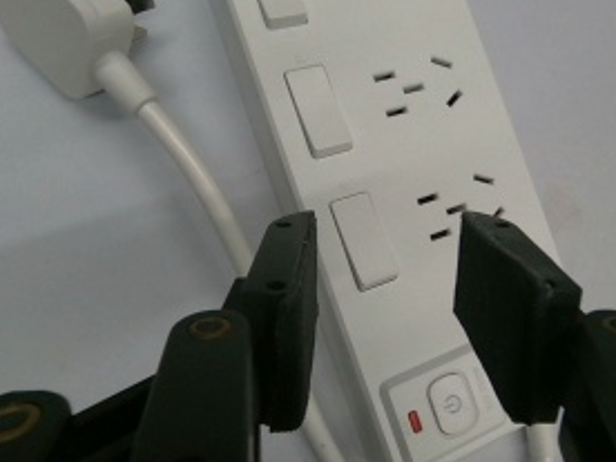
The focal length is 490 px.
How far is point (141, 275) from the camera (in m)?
0.16
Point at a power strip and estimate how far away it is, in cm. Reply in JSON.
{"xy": [385, 137], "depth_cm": 16.0}
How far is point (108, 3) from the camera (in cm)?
13.2
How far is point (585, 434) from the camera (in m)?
0.07
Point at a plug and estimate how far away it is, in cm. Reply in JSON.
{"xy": [68, 18], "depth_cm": 12.9}
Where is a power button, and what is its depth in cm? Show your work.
Location: (447, 391)
Edges: (444, 378), (462, 431)
Size in pixels = sqrt((462 - 444)**2 + (431 - 378)**2) = 56 px
True size ~ 1.8 cm
Distance = focal length * true size / size in pixels = 490 * 1.8 / 56 = 15.8 cm
